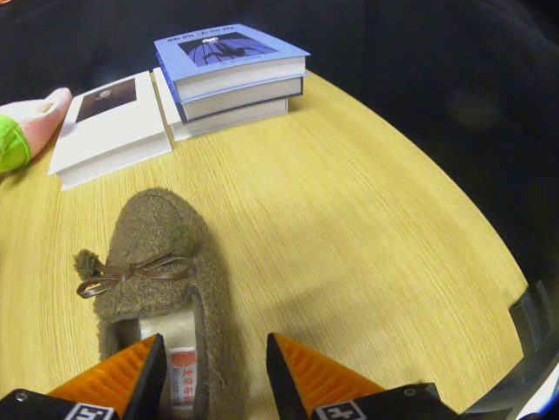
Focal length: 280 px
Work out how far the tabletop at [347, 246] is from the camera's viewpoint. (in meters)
Estimated at 0.242 meters.
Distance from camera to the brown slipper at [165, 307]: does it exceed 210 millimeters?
no
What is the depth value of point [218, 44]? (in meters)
0.334 meters.
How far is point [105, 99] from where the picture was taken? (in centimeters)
Point [105, 99] sits about 37.7 centimeters away.
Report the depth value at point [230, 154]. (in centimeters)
Roughly 32.6 centimeters.
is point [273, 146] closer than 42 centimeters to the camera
yes
